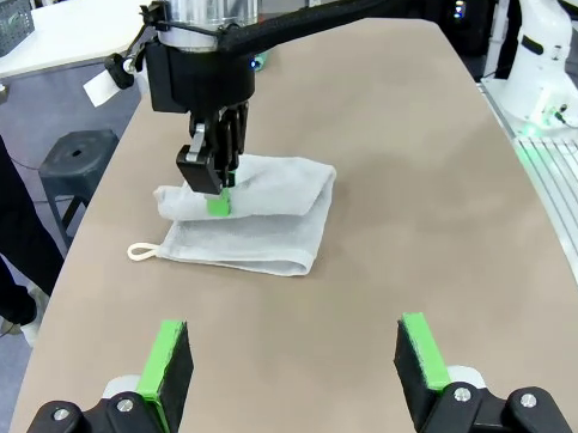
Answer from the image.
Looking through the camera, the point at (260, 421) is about 13.6 inches away.
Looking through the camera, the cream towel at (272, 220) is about 19.9 inches away.
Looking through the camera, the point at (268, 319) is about 16.3 inches away.
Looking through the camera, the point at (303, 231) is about 19.4 inches away.
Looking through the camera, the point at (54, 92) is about 104.7 inches away.
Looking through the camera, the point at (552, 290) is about 16.2 inches away.
